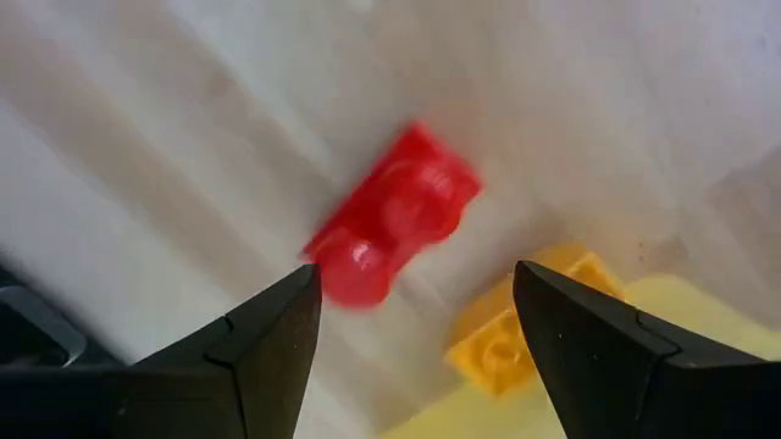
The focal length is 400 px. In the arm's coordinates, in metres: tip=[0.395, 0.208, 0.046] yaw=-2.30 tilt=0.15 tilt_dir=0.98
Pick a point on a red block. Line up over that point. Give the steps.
Red block: pixel (397, 226)
Going straight down, the gripper lands at: (432, 245)
Gap right in the picture ≈ -0.012 m
Gap up in the picture ≈ 0.007 m
Picture right, in the arm's axes = (cos(yaw), sin(yaw)) = (cos(-2.30), sin(-2.30)) = (-0.666, -0.746)
Picture up, in the arm's axes = (-sin(yaw), cos(yaw)) = (0.746, -0.666)
Move = gap right × picture right + gap up × picture up = -0.012 × (-0.666, -0.746) + 0.007 × (0.746, -0.666) = (0.013, 0.004) m
New position = tip + move = (0.395, 0.208) + (0.013, 0.004) = (0.408, 0.212) m
Distance to move = √(0.013² + 0.004²) = 0.014 m
Lined up to begin with (within 0.02 m)? 0.014 < 0.02, so yes
